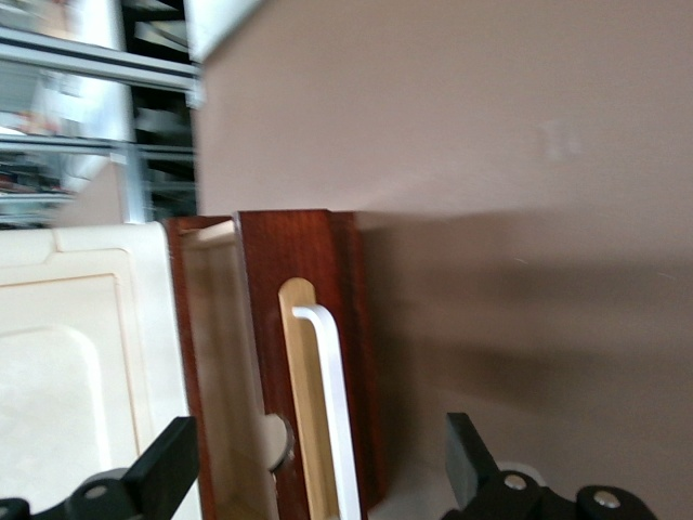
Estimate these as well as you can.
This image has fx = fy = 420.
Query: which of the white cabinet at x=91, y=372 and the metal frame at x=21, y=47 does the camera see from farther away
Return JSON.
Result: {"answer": "metal frame"}
